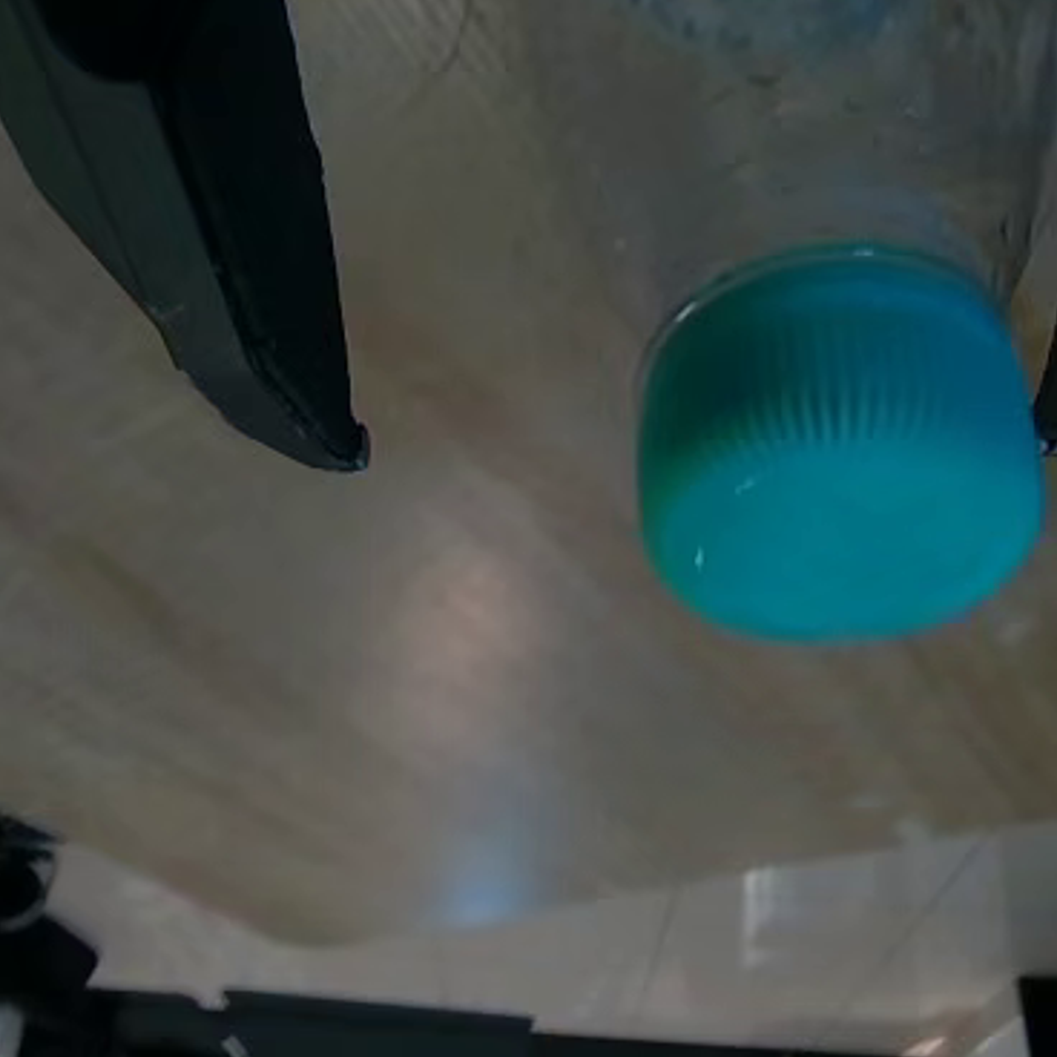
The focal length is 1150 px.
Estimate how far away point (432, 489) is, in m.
0.401
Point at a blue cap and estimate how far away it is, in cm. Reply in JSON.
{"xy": [843, 443], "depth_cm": 8.1}
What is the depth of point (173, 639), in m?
0.499
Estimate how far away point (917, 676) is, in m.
0.484
